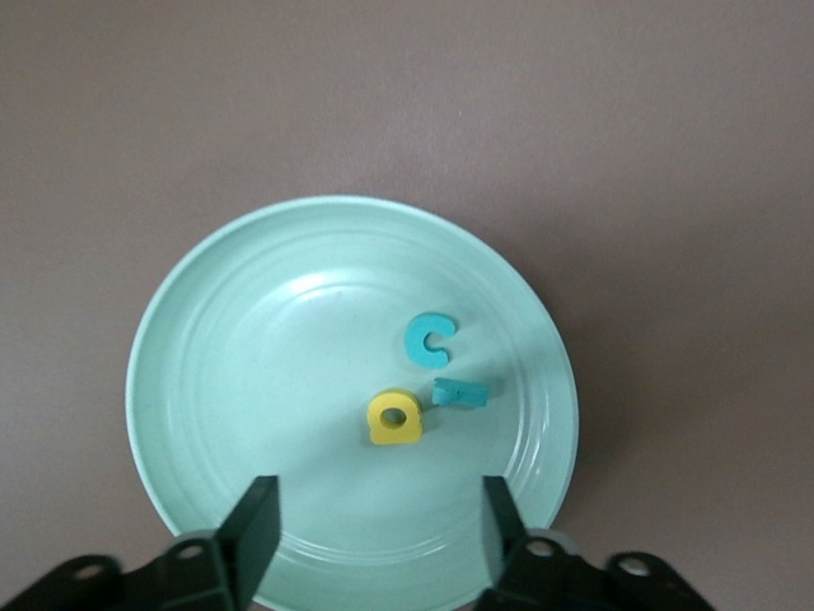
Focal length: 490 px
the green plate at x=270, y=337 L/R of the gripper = left
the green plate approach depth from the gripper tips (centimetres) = 6.7
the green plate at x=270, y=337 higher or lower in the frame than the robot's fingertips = higher
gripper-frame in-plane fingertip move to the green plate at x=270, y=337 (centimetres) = left by 5.5, up by 4.4
